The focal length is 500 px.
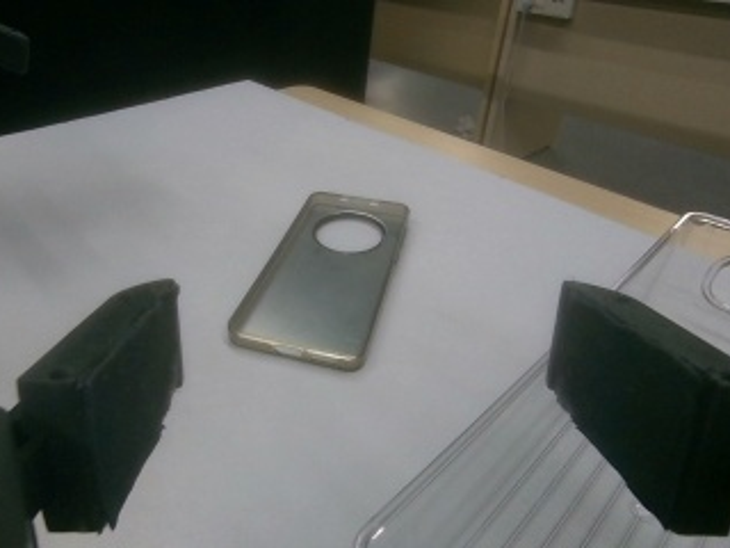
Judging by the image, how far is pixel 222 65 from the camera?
4.160ft

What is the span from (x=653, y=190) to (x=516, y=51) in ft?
2.615

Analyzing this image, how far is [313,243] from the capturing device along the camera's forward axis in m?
0.354

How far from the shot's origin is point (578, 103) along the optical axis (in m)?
1.646

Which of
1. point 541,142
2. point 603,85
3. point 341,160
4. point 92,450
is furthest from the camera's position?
point 541,142

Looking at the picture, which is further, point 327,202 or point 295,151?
point 295,151

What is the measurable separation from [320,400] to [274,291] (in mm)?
89

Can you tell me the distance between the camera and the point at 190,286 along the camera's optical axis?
12.15 inches

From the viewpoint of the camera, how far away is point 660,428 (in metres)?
0.075

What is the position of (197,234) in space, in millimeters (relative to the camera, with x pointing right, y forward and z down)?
(-124, 358, -29)

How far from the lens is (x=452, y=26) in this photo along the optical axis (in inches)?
70.96

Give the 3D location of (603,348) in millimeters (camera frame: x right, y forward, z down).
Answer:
(40, 86, 12)

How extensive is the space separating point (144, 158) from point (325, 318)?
0.282 metres

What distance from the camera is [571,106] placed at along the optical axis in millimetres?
1665

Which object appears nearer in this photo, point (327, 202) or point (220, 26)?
point (327, 202)

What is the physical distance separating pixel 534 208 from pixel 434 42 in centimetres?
167.7

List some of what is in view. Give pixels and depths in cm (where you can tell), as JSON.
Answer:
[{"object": "phone case", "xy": [322, 284], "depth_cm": 31.7}, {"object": "clear tray", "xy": [523, 480]}]

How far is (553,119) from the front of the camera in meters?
2.180
